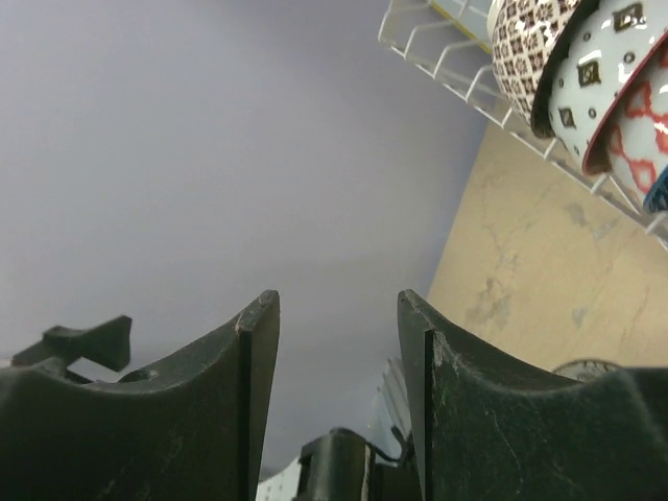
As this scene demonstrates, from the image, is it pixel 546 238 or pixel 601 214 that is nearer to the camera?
pixel 601 214

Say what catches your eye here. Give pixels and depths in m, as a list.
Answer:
- racked bowls (585, 77): 0.178 m

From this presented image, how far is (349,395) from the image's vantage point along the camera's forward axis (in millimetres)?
743

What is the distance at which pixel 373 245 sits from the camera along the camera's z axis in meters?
0.695

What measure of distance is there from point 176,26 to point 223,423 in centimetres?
70.4

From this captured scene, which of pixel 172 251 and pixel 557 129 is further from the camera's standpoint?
pixel 172 251

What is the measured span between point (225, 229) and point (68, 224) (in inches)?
10.28

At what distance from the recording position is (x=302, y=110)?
652 mm

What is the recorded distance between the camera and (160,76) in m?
0.634

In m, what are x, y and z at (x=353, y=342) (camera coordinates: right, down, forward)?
(0.022, 0.153, 0.724)

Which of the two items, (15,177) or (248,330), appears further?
(15,177)

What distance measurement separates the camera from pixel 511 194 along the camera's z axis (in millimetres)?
490

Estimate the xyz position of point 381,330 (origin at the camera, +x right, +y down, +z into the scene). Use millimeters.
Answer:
(71, 131, 722)

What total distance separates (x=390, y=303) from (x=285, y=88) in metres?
0.394

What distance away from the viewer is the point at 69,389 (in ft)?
0.132

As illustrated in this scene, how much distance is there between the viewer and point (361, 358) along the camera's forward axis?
2.396ft

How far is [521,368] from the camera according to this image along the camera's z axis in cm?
7.7

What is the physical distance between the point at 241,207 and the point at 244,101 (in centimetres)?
16.7
